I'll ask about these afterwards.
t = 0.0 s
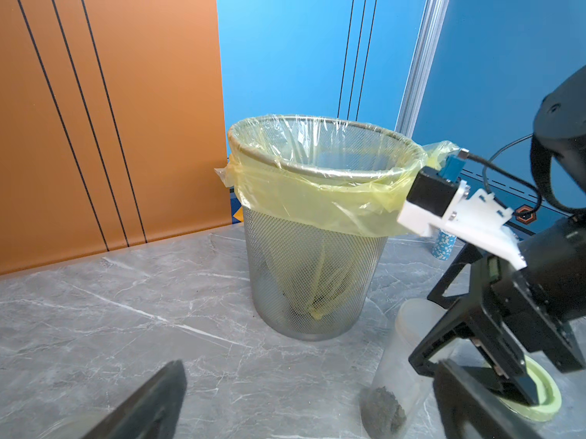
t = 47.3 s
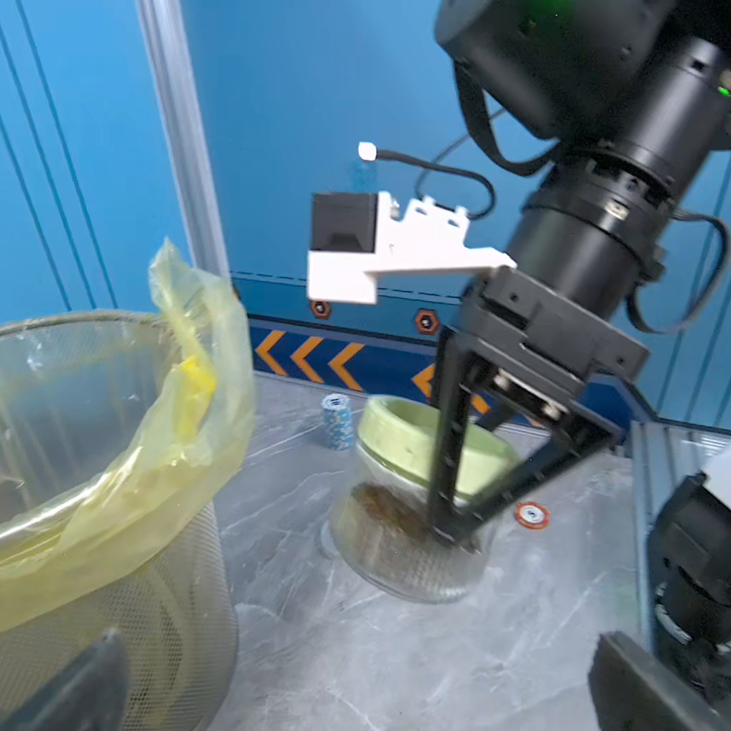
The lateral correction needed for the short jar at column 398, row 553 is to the right.
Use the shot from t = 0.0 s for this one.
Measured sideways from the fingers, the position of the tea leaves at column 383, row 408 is 79mm to the right.
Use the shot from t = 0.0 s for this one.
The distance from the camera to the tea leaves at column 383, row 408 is 289mm.
